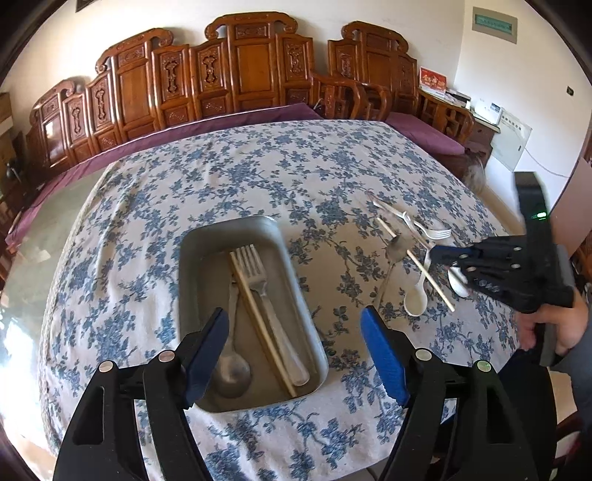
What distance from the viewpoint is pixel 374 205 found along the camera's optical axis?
0.384m

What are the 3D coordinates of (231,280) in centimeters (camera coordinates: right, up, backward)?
(-8.0, -3.6, -27.6)

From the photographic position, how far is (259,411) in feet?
0.599

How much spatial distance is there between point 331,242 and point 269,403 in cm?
22.7

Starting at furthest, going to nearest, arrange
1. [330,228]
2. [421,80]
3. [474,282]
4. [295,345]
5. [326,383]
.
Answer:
1. [421,80]
2. [330,228]
3. [295,345]
4. [326,383]
5. [474,282]

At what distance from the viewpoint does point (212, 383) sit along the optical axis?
19.4 cm

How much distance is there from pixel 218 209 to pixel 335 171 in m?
0.245

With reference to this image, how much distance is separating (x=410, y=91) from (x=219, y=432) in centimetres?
191.2

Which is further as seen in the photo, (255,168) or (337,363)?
(255,168)

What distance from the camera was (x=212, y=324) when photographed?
100mm

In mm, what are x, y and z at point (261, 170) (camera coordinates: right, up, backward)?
(-71, 168, -445)

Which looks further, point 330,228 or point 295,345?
point 330,228

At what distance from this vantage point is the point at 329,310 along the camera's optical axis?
257 millimetres

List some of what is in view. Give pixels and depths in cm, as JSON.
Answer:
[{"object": "white plastic spoon", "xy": [414, 300], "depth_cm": 25.4}, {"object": "metal fork", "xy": [255, 270], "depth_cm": 28.3}, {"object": "chopstick", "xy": [259, 315], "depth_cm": 24.5}, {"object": "metal spoon", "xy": [231, 370], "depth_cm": 20.4}, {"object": "grey metal tray", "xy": [229, 226], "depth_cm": 27.4}]

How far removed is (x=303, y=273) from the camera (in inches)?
11.39

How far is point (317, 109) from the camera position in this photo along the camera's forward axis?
106.4 centimetres

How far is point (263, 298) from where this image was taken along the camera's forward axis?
0.852 ft

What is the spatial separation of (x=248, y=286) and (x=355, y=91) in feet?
2.773
